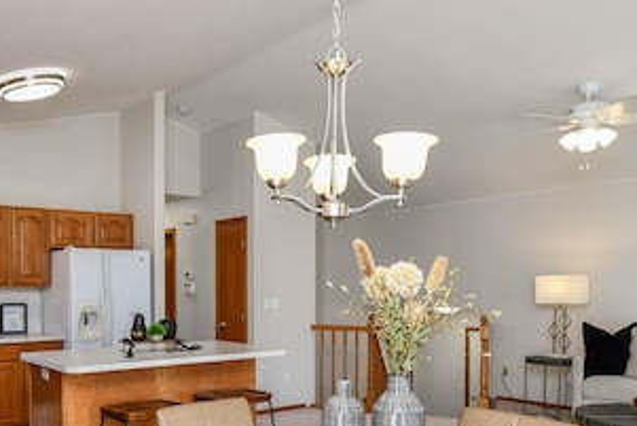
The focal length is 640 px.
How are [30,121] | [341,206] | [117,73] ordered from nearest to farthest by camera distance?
1. [341,206]
2. [117,73]
3. [30,121]

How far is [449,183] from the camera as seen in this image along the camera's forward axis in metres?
7.72

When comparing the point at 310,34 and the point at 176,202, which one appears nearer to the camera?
the point at 310,34

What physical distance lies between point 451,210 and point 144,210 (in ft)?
12.9

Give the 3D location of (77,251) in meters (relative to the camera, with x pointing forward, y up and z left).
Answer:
(5.26, -0.32, 2.10)

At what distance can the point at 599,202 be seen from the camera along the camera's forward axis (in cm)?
713

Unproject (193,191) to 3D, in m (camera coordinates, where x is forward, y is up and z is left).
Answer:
(7.21, 0.23, 1.44)

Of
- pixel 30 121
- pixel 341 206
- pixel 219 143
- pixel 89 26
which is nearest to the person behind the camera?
pixel 341 206

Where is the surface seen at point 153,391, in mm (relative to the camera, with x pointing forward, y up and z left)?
(3961, -1167, 1081)

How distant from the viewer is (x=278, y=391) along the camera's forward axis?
6558 millimetres

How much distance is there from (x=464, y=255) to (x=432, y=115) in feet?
8.33

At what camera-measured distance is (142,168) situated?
6.12 metres

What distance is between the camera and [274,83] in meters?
5.89

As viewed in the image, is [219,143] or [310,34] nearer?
[310,34]

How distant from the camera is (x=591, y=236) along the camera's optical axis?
7.18 meters

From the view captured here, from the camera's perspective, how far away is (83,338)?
5238 millimetres

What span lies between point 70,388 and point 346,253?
19.3ft

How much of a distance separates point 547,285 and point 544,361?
78cm

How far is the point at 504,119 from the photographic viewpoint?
19.9 ft

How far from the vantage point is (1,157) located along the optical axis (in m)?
5.64

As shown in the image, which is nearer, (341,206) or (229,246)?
(341,206)

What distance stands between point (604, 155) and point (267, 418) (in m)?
4.01

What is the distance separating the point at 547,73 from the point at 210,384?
3.29 meters
